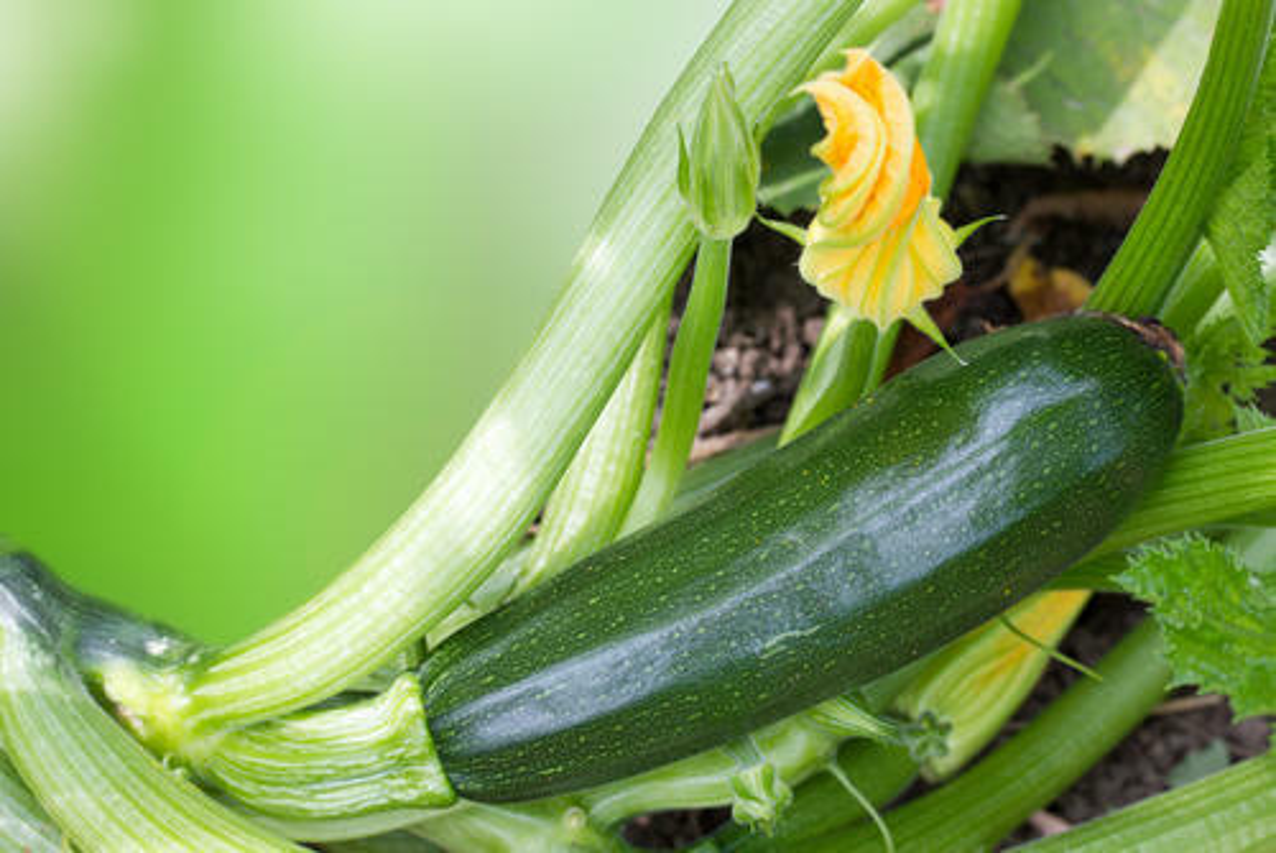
the dark green zucchini at pixel (812,563) to the yellow flower tip at pixel (876,203) dist ... 9.2cm
point (782,642) to point (1024,568) dist ... 6.6cm
point (1241,200) to point (1101,241) dist ... 18.0cm
the dark green zucchini at pixel (812,563) camera range ... 52.0cm
range to the yellow flower tip at pixel (876,203) ... 49.3cm
estimated depth of point (1024,568) ... 53.2cm
farther from viewpoint point (1101,241) vs point (1241,200) ... Point (1101,241)
point (782,642) camera range ... 51.9cm
